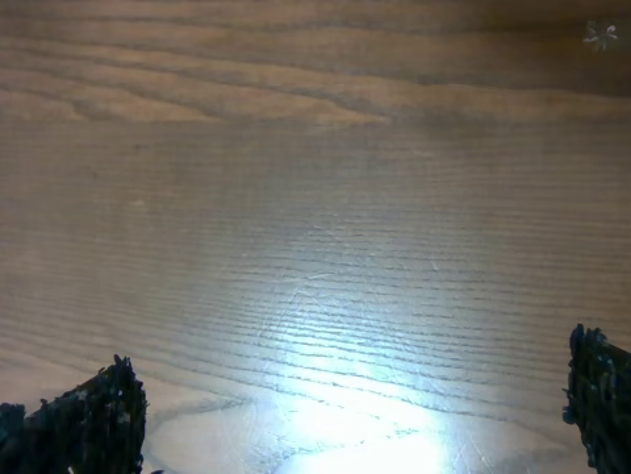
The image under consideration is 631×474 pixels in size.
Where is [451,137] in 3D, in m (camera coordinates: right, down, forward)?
(0.075, -0.054, 0.229)

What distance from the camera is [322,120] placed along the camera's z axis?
0.811 ft

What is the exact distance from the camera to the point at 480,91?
22.2 centimetres

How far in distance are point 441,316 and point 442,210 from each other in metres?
0.062

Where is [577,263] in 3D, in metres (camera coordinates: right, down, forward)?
(0.141, 0.014, 0.219)

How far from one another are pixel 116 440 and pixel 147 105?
9.22 inches

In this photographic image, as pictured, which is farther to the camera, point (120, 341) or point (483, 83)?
point (120, 341)

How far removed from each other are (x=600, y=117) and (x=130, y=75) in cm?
27.5

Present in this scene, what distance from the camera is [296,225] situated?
259mm

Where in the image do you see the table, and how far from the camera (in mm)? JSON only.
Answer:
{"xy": [359, 408], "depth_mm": 263}

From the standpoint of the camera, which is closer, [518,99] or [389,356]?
[518,99]

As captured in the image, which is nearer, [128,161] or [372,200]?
[372,200]

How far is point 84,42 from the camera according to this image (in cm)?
28.3

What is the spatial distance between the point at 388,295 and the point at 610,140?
0.470ft

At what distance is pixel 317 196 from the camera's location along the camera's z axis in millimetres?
253

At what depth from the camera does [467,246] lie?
0.767 feet

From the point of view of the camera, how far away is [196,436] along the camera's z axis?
0.297 metres

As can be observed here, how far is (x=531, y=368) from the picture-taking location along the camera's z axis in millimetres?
232
